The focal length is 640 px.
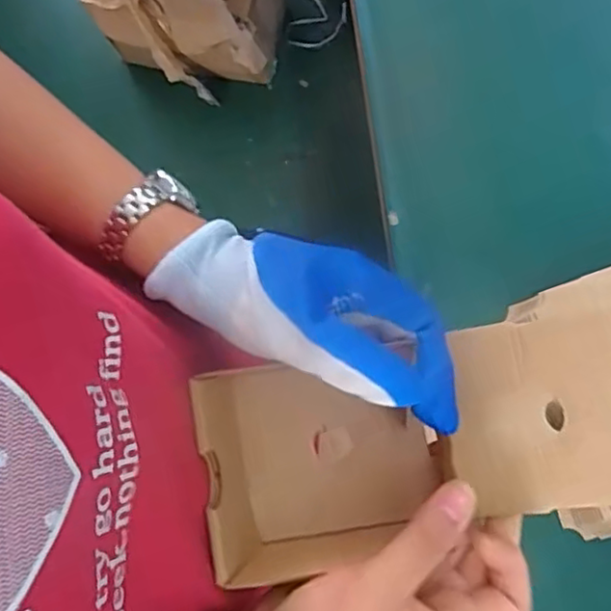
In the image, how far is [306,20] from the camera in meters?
1.407

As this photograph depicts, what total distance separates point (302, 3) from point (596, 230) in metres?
1.110

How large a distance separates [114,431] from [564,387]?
0.207 metres

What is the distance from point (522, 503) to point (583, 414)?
54 millimetres

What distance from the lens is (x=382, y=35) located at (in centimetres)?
57.0

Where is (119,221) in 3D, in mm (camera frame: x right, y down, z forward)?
(-91, -44, 323)

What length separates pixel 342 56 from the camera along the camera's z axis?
132.2 centimetres

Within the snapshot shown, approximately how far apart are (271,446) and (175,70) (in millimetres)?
1099

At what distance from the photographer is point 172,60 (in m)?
1.251

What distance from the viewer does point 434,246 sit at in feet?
1.800

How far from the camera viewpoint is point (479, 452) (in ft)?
1.073

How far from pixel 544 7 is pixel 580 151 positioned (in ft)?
0.483

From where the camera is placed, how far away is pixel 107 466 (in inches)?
9.55

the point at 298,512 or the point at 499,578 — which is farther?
the point at 298,512

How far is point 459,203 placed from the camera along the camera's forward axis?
1.800ft

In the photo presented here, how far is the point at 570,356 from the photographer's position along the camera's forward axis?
309mm

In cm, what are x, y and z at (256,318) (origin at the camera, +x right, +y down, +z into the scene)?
(-2.1, 0.4, 29.9)

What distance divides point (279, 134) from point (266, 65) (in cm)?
19.2

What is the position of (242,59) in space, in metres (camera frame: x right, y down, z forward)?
(-0.119, -0.486, 1.229)
